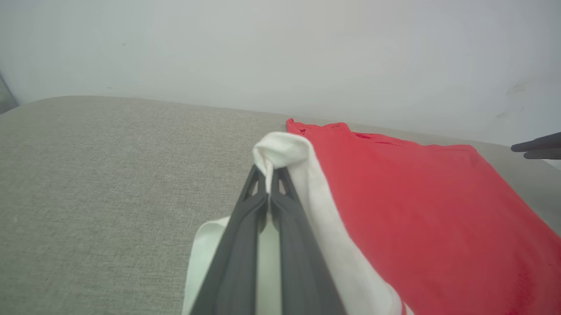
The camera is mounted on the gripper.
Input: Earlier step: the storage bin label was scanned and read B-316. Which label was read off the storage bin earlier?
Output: B-316
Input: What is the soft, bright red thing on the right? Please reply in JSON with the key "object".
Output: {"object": "red cloth"}
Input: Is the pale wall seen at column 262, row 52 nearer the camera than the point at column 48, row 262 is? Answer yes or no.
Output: No
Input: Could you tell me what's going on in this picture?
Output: A dark two-fingered gripper is over a piece of white cloth, with a red cloth spread beside it on a grey surface in front of a pale wall.
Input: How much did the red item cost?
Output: Can't tell from the photo.
